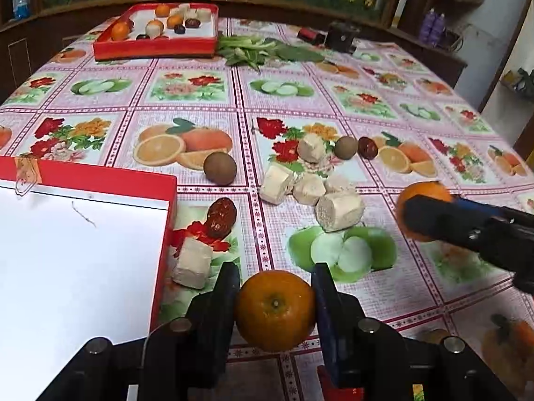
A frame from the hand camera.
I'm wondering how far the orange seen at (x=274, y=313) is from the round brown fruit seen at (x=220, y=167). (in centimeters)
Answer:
13.7 centimeters
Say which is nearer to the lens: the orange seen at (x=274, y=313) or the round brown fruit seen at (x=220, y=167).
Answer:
the orange
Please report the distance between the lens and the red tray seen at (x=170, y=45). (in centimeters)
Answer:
37.0 centimeters
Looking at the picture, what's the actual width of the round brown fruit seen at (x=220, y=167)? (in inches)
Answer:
1.1 inches
